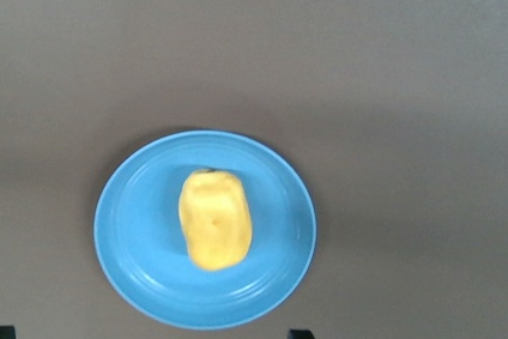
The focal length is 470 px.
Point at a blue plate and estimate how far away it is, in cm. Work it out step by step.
Position in the image: (144, 259)
Edge pixels: (95, 229), (315, 229)
Span in pixels = 315 - 95 = 220 px
Real span ≈ 19.7 cm
Distance = focal length × real span / span in pixels = 470 × 19.7 / 220 = 42.1 cm
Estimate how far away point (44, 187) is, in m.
0.428
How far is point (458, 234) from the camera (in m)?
0.430
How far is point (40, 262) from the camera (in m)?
0.455
